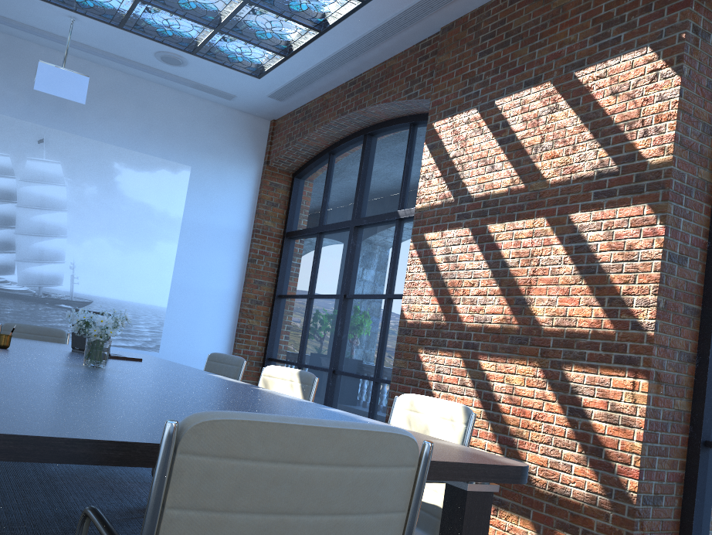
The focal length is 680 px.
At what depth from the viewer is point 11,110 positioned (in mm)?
7664

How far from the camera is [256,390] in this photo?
11.3ft

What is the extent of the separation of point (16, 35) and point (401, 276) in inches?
199

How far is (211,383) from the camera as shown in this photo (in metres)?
3.46

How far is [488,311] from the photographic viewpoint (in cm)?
483

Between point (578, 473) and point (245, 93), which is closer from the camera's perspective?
point (578, 473)

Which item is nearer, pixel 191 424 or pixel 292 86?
pixel 191 424

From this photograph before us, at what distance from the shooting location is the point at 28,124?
7.74m

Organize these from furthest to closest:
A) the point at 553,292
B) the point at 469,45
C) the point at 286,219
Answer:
the point at 286,219 > the point at 469,45 > the point at 553,292

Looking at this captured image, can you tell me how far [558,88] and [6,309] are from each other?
6.19 m

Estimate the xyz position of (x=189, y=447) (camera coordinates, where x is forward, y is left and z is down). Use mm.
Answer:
(1135, 278, 300)

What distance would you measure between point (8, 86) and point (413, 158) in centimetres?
457

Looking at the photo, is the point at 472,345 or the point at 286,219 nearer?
the point at 472,345

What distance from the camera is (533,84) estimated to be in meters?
4.90

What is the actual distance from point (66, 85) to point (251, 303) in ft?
11.3

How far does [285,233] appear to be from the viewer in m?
9.12

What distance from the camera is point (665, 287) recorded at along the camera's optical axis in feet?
12.2

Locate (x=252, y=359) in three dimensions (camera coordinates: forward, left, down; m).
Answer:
(8.89, 1.35, 1.20)

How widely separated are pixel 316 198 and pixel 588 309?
203 inches

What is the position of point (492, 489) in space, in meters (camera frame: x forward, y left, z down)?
(1.96, -0.39, 0.64)

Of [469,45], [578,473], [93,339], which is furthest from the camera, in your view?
[469,45]

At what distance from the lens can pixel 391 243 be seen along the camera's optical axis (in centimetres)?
699

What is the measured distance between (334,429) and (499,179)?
4.03 meters
